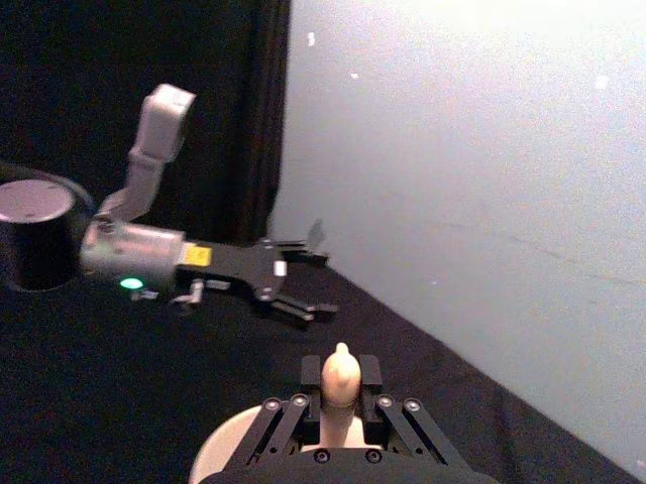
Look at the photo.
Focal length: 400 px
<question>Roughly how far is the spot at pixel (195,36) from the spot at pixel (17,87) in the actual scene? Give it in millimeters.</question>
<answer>369 mm</answer>
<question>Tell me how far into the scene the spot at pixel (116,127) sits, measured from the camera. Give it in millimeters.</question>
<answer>872 mm</answer>
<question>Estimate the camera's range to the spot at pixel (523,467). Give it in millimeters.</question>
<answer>363 mm</answer>
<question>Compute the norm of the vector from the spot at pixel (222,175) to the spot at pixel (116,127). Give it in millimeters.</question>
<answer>258 mm</answer>
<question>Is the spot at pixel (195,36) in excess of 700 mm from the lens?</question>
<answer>yes</answer>
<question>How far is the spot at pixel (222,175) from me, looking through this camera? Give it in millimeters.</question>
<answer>1008 mm</answer>
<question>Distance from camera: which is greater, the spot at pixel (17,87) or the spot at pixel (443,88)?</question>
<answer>the spot at pixel (17,87)</answer>
